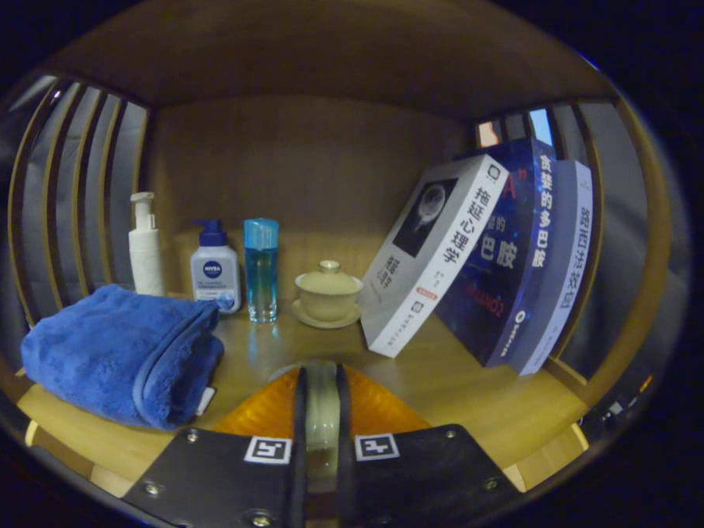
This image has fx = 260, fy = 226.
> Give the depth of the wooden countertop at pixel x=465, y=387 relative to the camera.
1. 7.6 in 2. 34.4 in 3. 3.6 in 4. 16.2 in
1
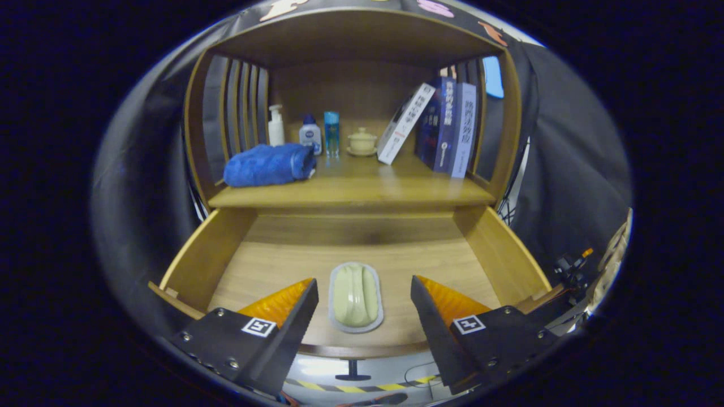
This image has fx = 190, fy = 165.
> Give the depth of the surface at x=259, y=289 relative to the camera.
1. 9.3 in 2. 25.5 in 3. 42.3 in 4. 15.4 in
1
